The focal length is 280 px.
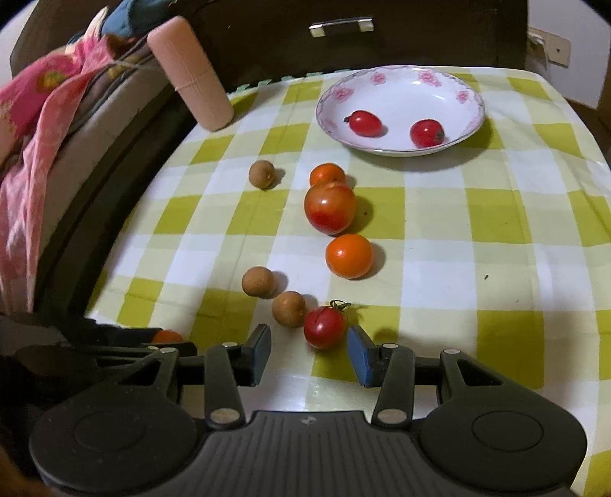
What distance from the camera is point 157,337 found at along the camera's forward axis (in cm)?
20.3

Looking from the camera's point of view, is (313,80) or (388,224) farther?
(313,80)

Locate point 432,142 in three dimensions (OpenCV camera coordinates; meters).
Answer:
(0.112, -0.111, 0.222)

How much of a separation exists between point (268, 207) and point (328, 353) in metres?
0.154

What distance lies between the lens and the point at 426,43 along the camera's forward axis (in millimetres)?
288

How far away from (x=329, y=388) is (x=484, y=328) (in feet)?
0.378

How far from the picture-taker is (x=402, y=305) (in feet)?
0.635

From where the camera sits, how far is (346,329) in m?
0.196

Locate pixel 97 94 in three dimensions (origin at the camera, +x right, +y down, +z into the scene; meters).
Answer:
(-0.302, -0.246, 0.268)

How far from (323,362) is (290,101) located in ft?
1.156

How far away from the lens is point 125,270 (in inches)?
11.42

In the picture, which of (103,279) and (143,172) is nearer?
(103,279)

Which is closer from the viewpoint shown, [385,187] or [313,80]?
[385,187]

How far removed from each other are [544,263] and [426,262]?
0.337ft

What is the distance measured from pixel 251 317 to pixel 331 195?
4.49 inches

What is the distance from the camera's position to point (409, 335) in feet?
0.596

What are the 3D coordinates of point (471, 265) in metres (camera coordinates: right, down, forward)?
(0.123, 0.000, 0.190)

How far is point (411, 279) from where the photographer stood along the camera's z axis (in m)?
0.201

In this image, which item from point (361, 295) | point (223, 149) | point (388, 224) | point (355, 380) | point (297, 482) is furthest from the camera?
point (223, 149)

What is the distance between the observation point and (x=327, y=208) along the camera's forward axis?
0.212m

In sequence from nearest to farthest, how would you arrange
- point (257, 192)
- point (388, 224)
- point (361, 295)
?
point (361, 295) < point (388, 224) < point (257, 192)

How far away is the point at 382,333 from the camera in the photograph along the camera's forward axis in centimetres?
18.9
